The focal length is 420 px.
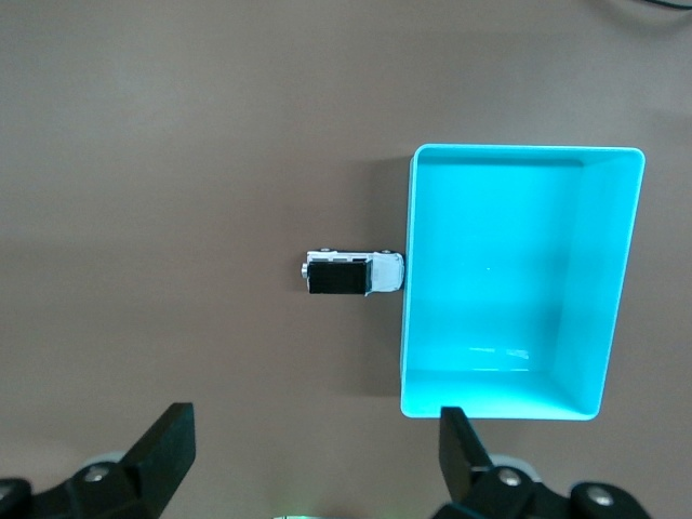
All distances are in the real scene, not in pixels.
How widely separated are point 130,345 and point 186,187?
0.804 ft

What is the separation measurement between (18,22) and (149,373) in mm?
474

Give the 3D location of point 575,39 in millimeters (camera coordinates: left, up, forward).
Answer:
(-272, 266, 496)

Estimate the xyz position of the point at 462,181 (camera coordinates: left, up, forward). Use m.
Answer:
(-0.146, 0.103, 0.537)

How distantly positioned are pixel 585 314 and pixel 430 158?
0.912 ft

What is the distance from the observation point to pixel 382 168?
1.755ft

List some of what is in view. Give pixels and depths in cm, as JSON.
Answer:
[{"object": "jeep", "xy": [351, 273], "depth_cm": 51.6}, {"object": "bin", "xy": [508, 281], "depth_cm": 56.9}]

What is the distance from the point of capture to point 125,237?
55.8 centimetres

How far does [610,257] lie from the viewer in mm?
483

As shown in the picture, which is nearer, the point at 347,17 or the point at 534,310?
the point at 347,17

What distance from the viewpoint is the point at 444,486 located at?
64.6 cm

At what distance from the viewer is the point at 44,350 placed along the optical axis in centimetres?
59.9

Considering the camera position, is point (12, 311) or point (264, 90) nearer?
point (264, 90)

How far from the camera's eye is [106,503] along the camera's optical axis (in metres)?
0.095

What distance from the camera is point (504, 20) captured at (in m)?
0.492

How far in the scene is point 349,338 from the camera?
1.939ft

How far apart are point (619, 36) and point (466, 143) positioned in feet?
0.702

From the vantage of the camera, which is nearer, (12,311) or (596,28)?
(596,28)
